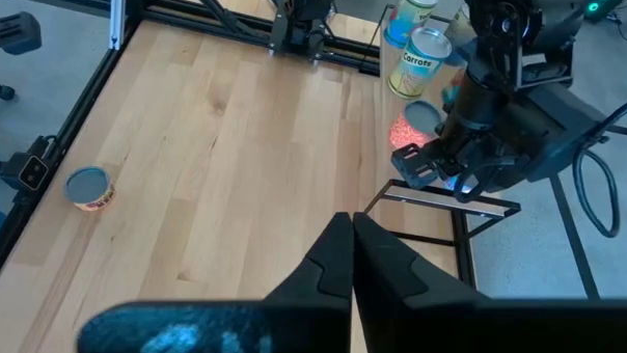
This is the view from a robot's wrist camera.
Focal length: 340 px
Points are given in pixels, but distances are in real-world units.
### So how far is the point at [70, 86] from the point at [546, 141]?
roughly 1886 mm

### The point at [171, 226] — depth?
That's 549 mm.

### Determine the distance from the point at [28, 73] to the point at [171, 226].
Roughly 1583 mm in a straight line.

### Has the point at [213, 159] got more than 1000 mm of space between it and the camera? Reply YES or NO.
NO

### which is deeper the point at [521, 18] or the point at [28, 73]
The farther one is the point at [28, 73].

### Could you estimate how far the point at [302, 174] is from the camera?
Its depth is about 646 mm.

